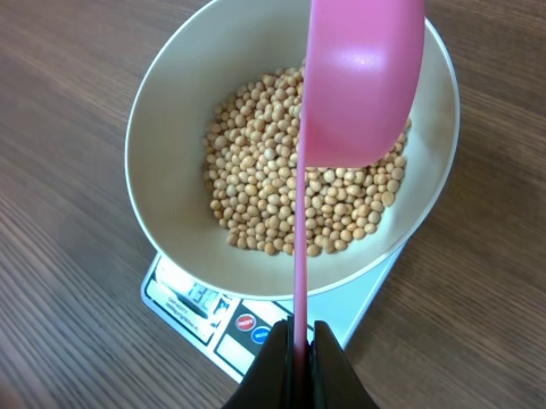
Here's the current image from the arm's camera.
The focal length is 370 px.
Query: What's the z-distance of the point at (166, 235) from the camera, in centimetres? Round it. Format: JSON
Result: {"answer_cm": 19}
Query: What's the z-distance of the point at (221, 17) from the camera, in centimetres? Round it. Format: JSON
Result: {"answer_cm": 21}
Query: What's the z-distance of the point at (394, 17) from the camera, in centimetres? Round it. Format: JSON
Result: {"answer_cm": 9}
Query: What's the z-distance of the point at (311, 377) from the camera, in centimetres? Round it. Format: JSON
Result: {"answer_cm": 8}
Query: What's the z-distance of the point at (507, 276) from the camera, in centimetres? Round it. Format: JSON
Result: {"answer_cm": 21}
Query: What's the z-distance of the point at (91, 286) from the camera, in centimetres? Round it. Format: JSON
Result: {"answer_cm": 32}
